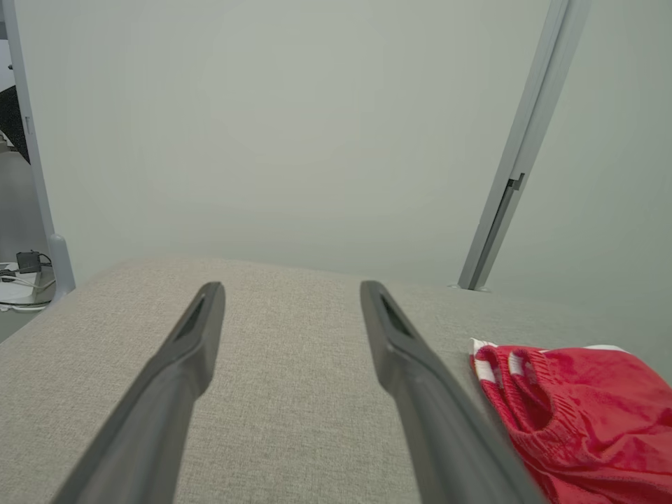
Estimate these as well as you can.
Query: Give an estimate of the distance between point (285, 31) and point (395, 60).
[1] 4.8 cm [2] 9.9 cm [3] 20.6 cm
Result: 3
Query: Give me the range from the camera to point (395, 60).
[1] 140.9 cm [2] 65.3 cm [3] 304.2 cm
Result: 2
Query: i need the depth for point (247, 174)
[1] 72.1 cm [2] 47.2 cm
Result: 1
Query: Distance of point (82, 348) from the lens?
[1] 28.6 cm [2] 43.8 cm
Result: 1
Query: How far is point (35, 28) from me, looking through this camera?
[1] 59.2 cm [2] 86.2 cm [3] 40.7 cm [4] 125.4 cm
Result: 1
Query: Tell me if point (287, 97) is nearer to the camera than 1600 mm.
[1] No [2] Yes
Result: 2
